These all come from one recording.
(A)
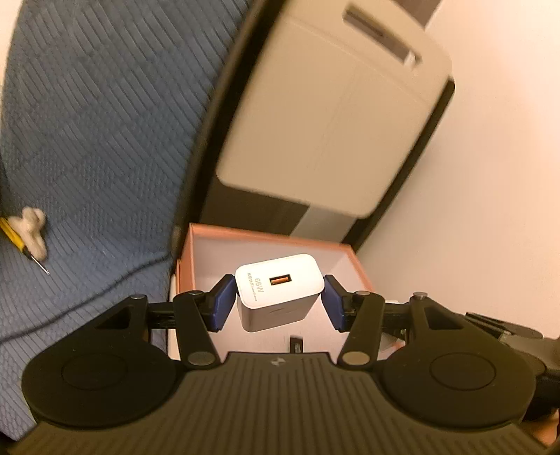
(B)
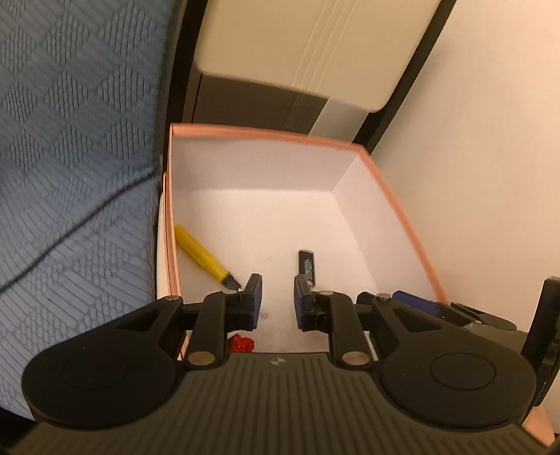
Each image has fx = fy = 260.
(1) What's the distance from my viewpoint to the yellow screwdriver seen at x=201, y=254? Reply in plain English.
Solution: Somewhere near 32.9 cm.
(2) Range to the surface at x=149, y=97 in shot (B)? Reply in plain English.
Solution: It's roughly 29.9 cm from the lens.
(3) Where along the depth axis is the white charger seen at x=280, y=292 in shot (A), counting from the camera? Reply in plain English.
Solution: I'd say 12.2 cm.
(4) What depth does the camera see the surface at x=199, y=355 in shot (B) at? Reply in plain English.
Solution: It's roughly 6.1 cm from the lens.
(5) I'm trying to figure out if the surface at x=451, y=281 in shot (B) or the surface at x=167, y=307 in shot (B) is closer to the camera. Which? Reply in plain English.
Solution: That's the surface at x=167, y=307 in shot (B).
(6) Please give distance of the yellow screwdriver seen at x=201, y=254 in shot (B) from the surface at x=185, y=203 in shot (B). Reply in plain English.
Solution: Just about 10.0 cm.
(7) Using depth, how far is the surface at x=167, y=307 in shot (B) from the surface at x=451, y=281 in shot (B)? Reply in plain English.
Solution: It's about 52.5 cm.
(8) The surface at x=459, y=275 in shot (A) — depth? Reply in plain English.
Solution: 45.0 cm.
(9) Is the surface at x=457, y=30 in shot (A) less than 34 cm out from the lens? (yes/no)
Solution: No.
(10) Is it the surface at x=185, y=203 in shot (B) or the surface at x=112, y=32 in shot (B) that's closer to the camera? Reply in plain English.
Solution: It's the surface at x=112, y=32 in shot (B).
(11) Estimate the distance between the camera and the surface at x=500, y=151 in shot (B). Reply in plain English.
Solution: It's 32.5 cm away.
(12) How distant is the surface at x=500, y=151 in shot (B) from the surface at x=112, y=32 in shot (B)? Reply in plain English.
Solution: roughly 61.0 cm
